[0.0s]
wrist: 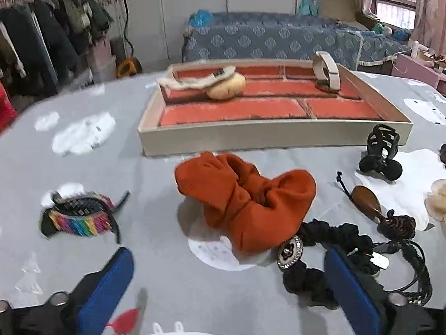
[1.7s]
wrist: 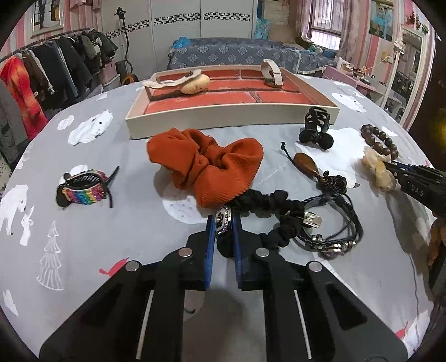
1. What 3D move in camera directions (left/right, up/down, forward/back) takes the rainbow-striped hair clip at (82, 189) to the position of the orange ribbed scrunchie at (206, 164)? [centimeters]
13.3 centimetres right / 2.3 centimetres up / 0.3 centimetres back
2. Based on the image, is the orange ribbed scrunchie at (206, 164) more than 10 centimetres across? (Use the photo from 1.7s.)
No
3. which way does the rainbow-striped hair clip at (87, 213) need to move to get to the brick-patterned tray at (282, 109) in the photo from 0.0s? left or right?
Right
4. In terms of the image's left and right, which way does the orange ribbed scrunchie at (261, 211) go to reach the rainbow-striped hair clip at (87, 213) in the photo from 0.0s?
Left
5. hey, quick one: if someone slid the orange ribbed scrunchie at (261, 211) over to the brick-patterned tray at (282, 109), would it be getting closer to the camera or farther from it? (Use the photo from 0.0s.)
Farther
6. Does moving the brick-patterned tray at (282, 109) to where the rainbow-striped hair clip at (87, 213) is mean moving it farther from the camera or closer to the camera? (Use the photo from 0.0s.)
Closer
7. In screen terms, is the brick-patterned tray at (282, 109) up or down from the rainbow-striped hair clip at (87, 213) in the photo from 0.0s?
Up
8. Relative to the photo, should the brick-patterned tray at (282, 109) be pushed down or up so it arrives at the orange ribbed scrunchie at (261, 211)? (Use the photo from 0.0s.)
Down
